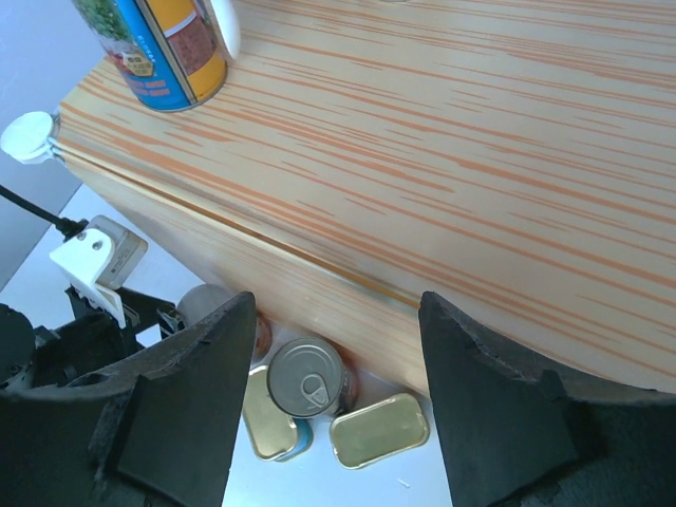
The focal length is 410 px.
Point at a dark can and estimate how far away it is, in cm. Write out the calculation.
Location: (311, 380)
Opposite edges: (307, 337), (316, 414)
Size in the image = sqrt((316 - 307)**2 + (414 - 337)**2) = 78 px
Real size ~ 7.2 cm
Depth = focal length * real size / size in the image = 410 * 7.2 / 78 = 37.8 cm
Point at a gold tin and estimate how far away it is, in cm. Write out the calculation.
Location: (391, 427)
Opposite edges: (333, 448), (424, 414)
Size in the image = sqrt((424 - 333)**2 + (448 - 414)**2) = 97 px
Real size ~ 9.6 cm
Depth = focal length * real size / size in the image = 410 * 9.6 / 97 = 40.6 cm
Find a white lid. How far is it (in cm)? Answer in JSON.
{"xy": [24, 142], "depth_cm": 26.2}
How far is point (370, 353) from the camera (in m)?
0.358
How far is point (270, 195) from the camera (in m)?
0.220
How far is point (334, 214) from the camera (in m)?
0.209
